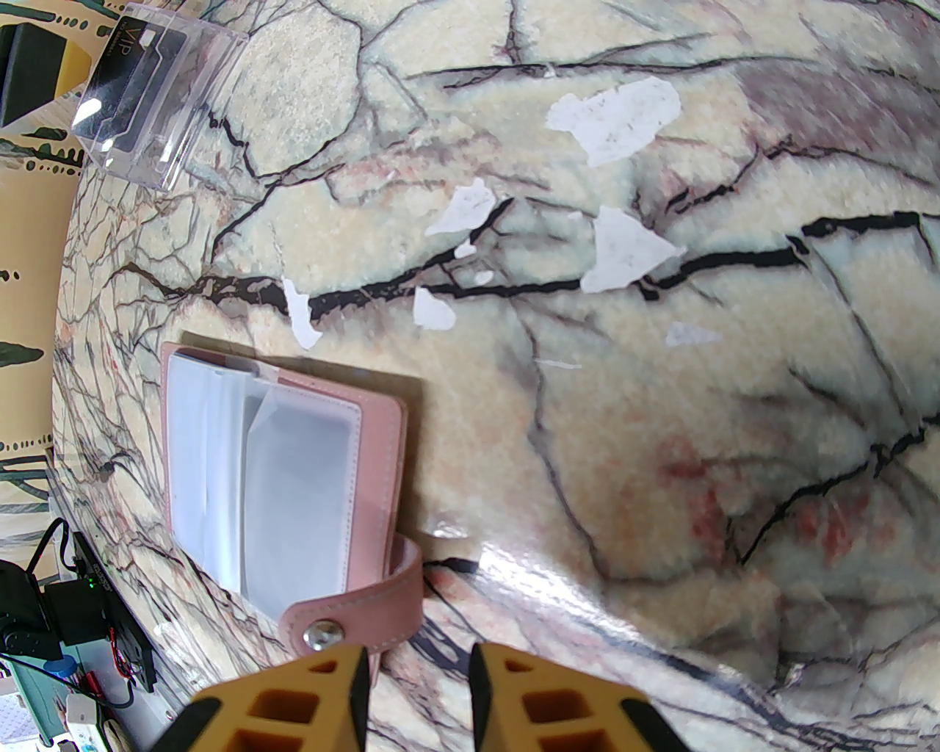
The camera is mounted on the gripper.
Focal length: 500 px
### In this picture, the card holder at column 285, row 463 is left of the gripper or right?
left

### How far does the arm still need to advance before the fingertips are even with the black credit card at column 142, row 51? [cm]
20.1 centimetres

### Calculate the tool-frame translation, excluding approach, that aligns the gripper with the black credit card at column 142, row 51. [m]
left: 0.163 metres; up: 0.163 metres

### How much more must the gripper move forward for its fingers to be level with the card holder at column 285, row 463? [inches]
2.8 inches

